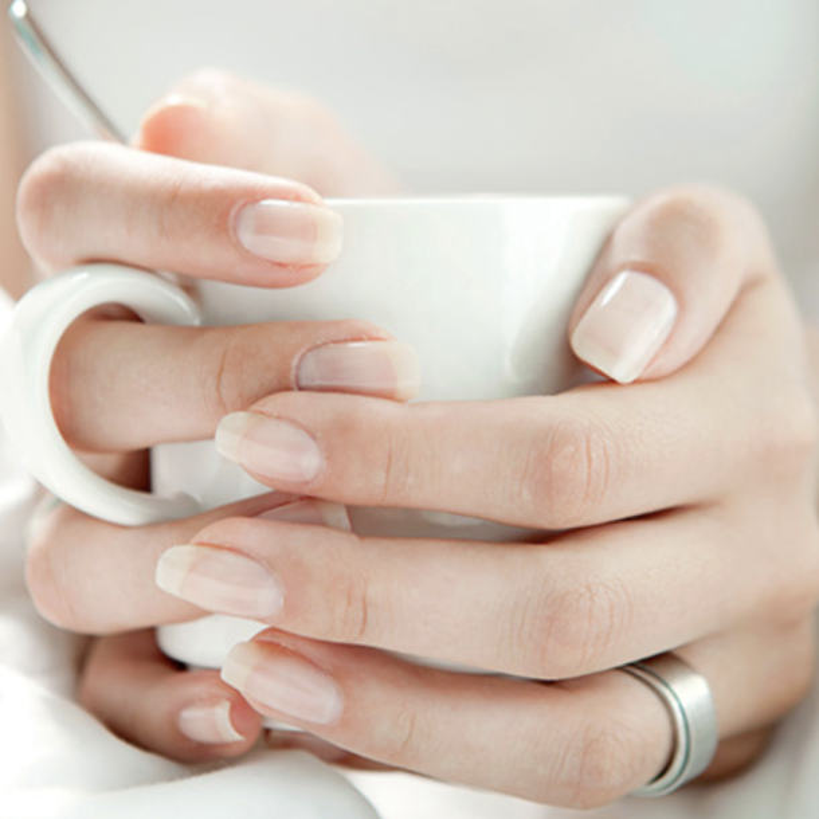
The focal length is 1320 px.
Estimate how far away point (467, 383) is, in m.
0.180
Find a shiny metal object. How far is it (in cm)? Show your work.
Pixel: (684, 718)
Opposite edges: (671, 654), (688, 780)
Size in pixels = sqrt((688 - 671)^2 + (780 - 654)^2) = 127 px
Physical size ≈ 1.9 cm
Distance from the camera = focal length * physical size / size in pixels = 1320 * 1.9 / 127 = 19.7 cm
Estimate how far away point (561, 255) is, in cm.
18.1
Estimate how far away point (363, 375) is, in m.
0.173
